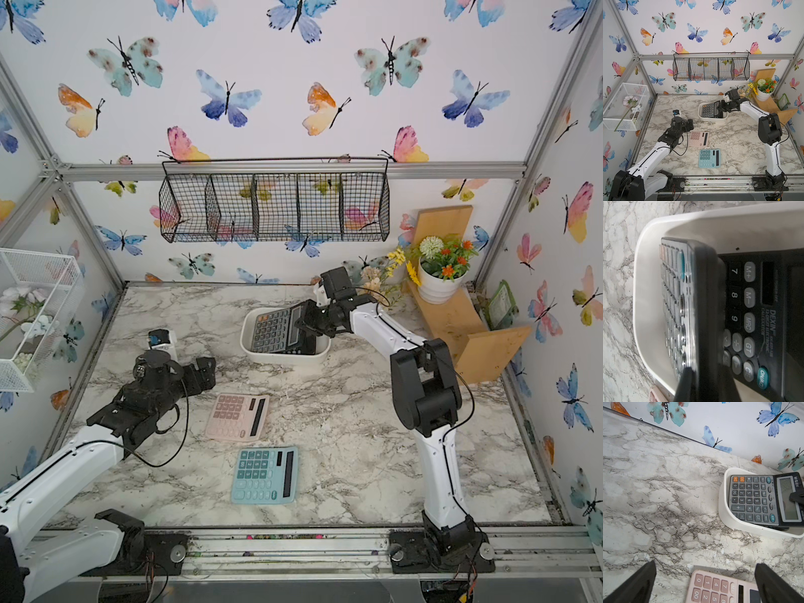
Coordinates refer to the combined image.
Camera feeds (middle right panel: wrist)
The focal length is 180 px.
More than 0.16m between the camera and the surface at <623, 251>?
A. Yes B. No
A. Yes
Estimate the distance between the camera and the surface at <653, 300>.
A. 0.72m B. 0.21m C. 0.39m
B. 0.21m
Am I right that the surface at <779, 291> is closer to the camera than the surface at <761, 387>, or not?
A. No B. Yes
B. Yes
